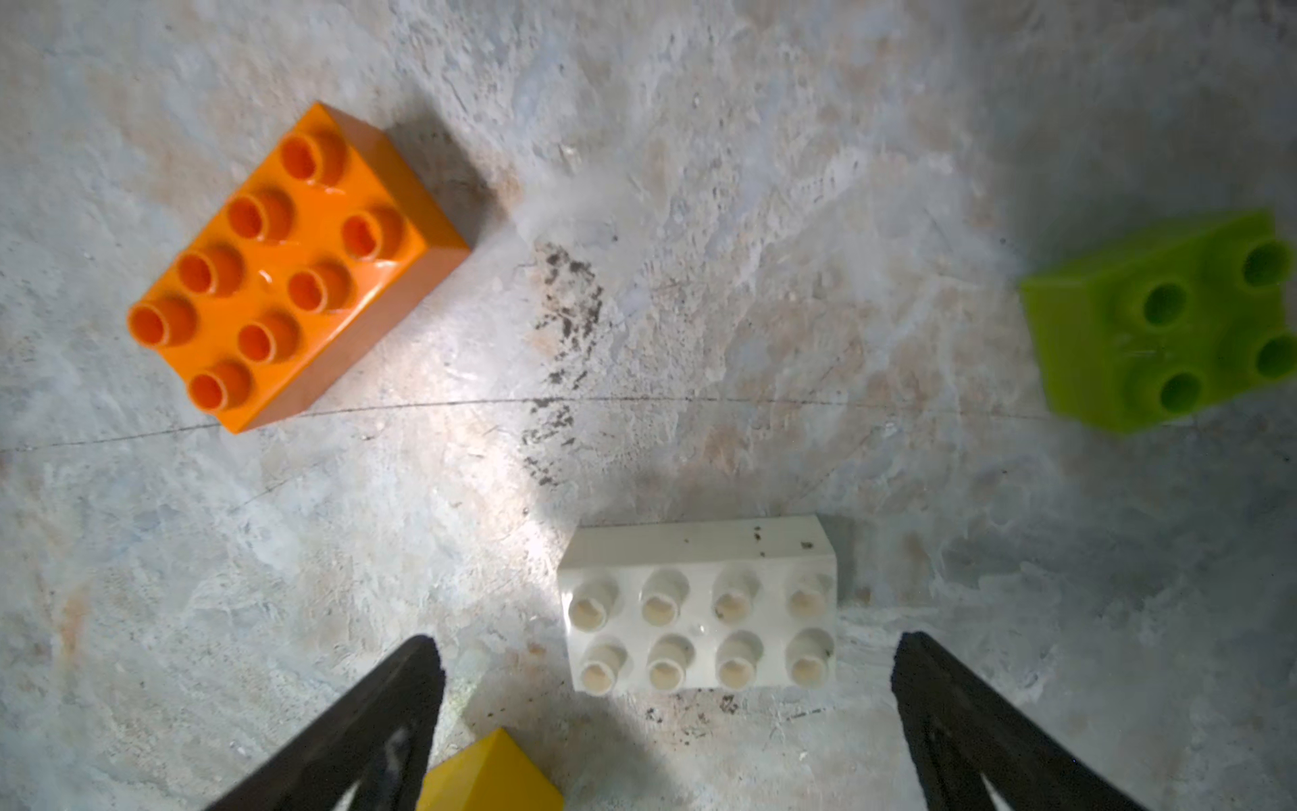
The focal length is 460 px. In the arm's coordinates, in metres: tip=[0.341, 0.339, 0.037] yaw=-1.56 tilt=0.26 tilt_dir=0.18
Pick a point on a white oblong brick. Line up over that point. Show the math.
White oblong brick: at (700, 610)
Spot straight below the gripper: (665, 621)
Gap right in the picture ≈ 0.008 m
Gap up in the picture ≈ 0.002 m
Picture right, in the arm's axes = (cos(yaw), sin(yaw)) = (cos(-1.56), sin(-1.56)) = (0.011, -1.000)
Picture up, in the arm's axes = (-sin(yaw), cos(yaw)) = (1.000, 0.011)
Move = gap right × picture right + gap up × picture up = 0.008 × (0.011, -1.000) + 0.002 × (1.000, 0.011) = (0.002, -0.008) m
Target = tip + move = (0.341, 0.339) + (0.002, -0.008) = (0.343, 0.331) m
Length of the move = √(0.002² + (-0.008)²) = 0.008 m
Lined up before moving (within 0.02 m)? 0.008 < 0.02, so yes
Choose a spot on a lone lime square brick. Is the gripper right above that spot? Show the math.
Lone lime square brick: at (1164, 322)
Spot straight below the gripper: (665, 621)
Gap right in the picture ≈ 0.091 m
Gap up in the picture ≈ 0.066 m
Picture right, in the arm's axes = (cos(yaw), sin(yaw)) = (cos(-1.56), sin(-1.56)) = (0.011, -1.000)
Picture up, in the arm's axes = (-sin(yaw), cos(yaw)) = (1.000, 0.011)
Move = gap right × picture right + gap up × picture up = 0.091 × (0.011, -1.000) + 0.066 × (1.000, 0.011) = (0.067, -0.090) m
Target = tip + move = (0.341, 0.339) + (0.067, -0.090) = (0.408, 0.249) m
Length of the move = √(0.067² + (-0.090)²) = 0.112 m
Lined up (within 0.02 m)? 0.112 ≥ 0.02, so no
